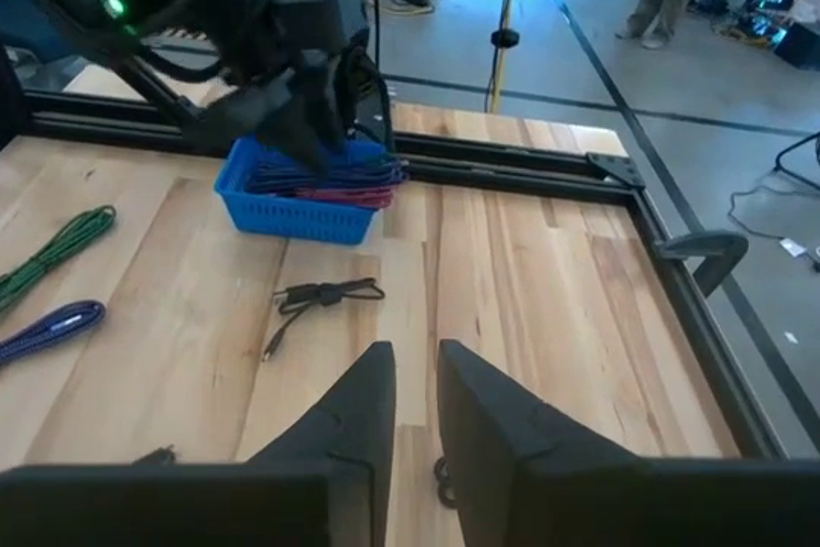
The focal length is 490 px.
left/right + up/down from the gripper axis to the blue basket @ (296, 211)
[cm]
8.3cm to the left, 4.9cm down
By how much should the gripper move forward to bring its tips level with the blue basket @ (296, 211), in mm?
~357mm
